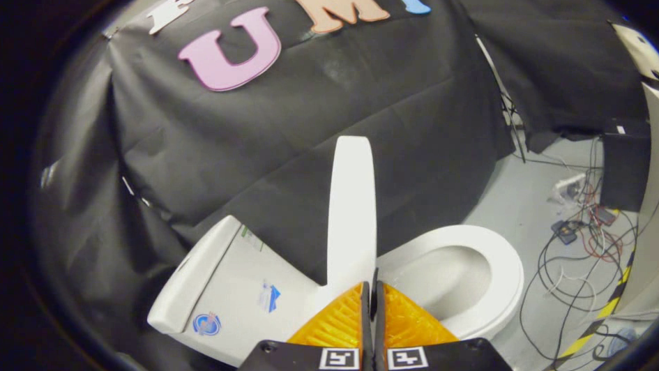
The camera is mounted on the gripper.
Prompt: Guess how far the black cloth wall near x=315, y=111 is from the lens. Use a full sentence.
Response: The black cloth wall near x=315, y=111 has a depth from the camera of 664 mm.

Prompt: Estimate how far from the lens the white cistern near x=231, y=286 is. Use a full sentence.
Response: The distance between the lens and the white cistern near x=231, y=286 is 317 mm.

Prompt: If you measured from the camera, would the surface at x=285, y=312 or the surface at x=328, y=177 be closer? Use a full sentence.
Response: Of the surface at x=285, y=312 and the surface at x=328, y=177, nearest the camera position is the surface at x=285, y=312.

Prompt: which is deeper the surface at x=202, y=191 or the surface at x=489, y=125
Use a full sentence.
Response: Between the surface at x=202, y=191 and the surface at x=489, y=125, the one lying at greater depth is the surface at x=489, y=125.

